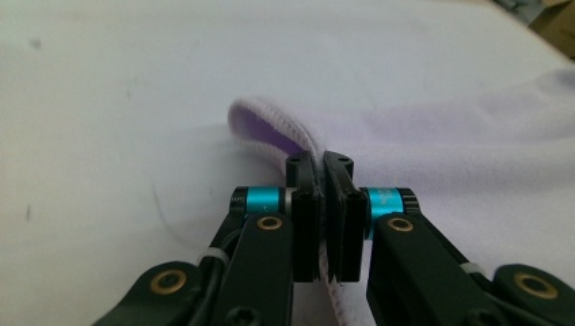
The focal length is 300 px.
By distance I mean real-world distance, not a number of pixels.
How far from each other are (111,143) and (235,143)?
56 millimetres

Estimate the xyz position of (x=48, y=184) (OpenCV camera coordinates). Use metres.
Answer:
(-0.095, 0.008, 0.115)

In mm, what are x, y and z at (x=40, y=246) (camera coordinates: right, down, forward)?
(-87, 29, 102)

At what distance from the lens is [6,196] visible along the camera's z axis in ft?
0.36

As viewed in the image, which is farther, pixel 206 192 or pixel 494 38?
pixel 494 38

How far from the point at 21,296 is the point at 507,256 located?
0.21 m

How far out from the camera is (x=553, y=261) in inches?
6.41

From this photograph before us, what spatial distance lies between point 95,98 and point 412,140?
179 mm

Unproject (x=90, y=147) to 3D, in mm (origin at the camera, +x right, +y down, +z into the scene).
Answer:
(-87, -7, 129)

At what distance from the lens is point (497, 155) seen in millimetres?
196

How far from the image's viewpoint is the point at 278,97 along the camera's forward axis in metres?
0.18

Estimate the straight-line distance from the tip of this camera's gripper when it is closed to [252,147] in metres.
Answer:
0.04

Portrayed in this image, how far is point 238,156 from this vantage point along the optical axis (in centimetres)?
14.4

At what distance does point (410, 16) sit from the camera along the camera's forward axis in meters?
0.31

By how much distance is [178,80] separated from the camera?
0.17 meters

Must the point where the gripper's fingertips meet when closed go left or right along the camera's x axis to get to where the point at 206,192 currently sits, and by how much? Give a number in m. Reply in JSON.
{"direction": "left", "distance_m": 0.046}

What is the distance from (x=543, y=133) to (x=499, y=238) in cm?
13.1

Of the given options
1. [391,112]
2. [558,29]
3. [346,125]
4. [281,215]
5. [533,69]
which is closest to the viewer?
[281,215]

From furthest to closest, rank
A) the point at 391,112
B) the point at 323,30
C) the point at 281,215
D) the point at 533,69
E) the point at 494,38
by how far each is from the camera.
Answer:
the point at 494,38, the point at 533,69, the point at 323,30, the point at 391,112, the point at 281,215

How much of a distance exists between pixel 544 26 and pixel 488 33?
2.40 meters

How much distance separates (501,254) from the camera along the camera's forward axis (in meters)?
0.15

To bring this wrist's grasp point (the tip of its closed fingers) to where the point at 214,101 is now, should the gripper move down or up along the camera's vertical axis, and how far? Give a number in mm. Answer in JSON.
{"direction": "up", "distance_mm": 42}

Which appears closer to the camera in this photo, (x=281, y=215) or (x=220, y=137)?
(x=281, y=215)

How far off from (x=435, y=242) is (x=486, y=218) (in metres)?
0.13

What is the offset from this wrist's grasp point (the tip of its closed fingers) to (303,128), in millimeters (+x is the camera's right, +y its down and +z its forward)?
(-3, -22, 13)

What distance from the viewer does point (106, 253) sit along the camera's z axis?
0.11 meters

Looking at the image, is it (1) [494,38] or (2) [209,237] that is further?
(1) [494,38]
